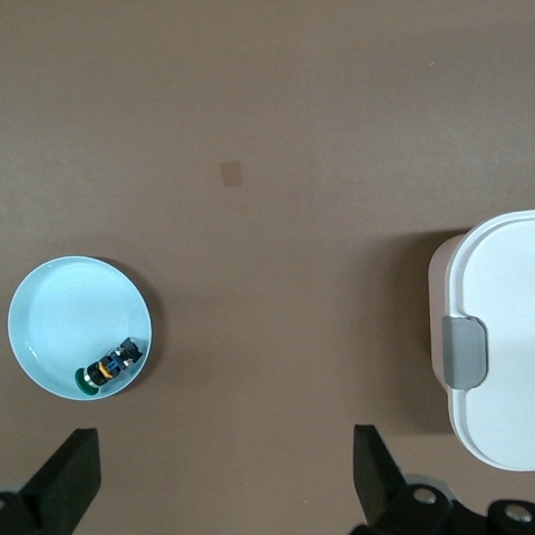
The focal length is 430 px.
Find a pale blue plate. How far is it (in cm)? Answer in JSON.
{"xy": [76, 307], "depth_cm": 55.3}
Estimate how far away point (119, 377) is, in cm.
54.6
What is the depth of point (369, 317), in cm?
53.3
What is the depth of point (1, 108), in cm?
53.5
